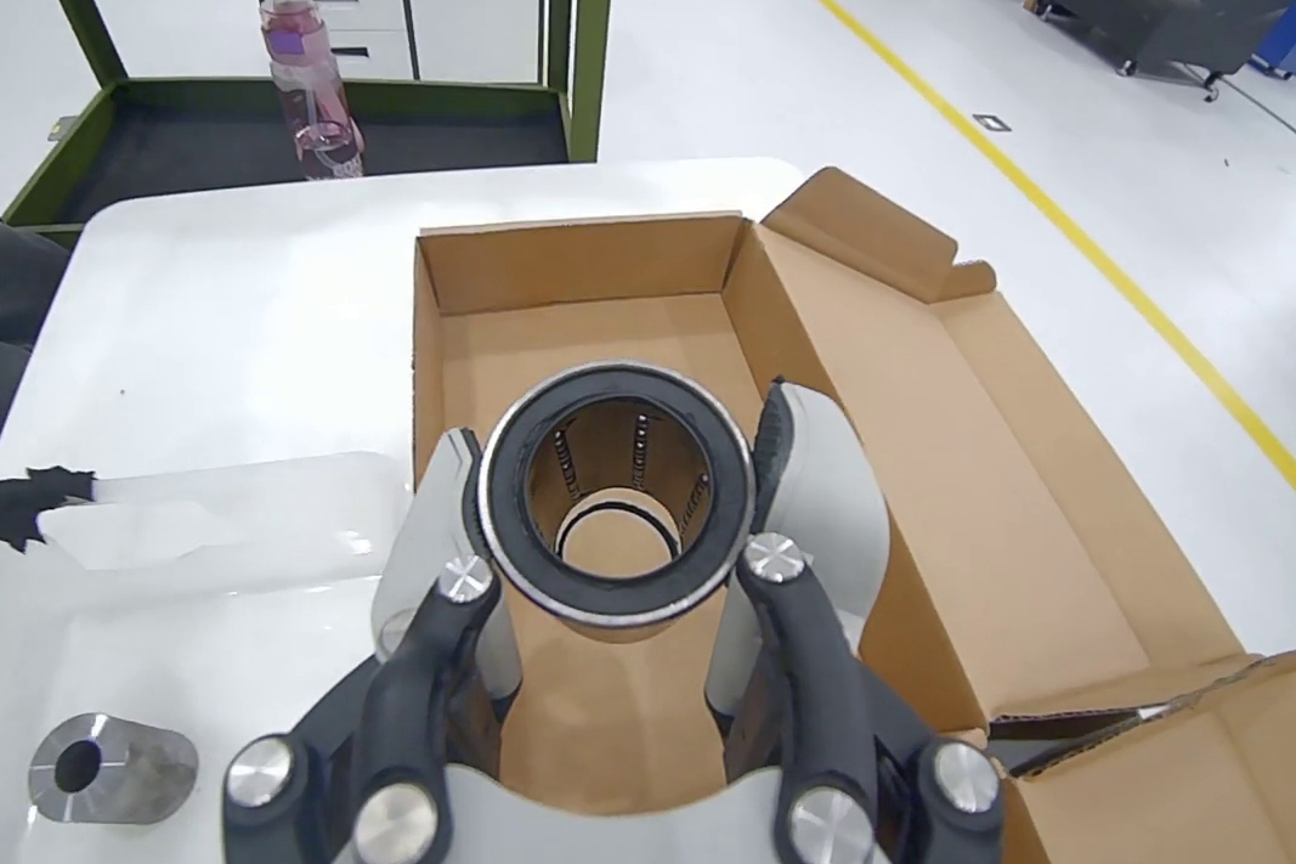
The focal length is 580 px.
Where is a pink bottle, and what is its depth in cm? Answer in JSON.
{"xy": [327, 140], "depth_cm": 71.9}
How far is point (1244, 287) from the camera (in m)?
1.68
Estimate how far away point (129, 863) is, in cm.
22.5
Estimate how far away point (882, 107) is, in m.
1.99
